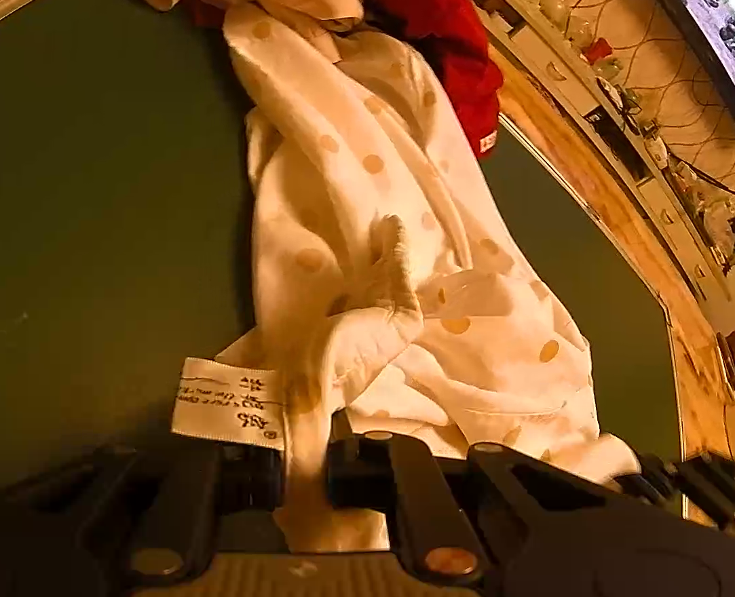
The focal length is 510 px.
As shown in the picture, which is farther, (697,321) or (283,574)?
(697,321)

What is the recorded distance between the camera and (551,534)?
0.065 m

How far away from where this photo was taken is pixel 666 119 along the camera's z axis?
2250mm

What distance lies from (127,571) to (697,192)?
3033 millimetres

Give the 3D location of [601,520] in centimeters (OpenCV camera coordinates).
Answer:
(3.8, 3.5, 6.8)

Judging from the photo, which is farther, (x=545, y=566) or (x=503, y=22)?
(x=503, y=22)

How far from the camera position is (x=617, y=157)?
216.6 cm

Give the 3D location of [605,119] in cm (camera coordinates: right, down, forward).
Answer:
(113.0, -81.0, 205.9)

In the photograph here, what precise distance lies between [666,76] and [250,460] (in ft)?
9.197

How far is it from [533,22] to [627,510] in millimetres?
2225

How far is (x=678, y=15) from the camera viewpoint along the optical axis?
5.723 feet

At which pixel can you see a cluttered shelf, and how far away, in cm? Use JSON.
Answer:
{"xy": [590, 93], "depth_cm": 196.7}

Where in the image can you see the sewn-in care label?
[227,401]

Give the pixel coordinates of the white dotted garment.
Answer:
(368, 200)

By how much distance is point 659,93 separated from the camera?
2.164 metres

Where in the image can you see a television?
[733,9]

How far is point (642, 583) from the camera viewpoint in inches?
2.08

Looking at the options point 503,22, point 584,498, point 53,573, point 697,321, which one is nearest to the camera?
point 53,573

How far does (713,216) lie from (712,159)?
0.322m

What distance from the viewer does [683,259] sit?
7.977ft

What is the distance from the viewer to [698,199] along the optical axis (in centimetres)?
232.9
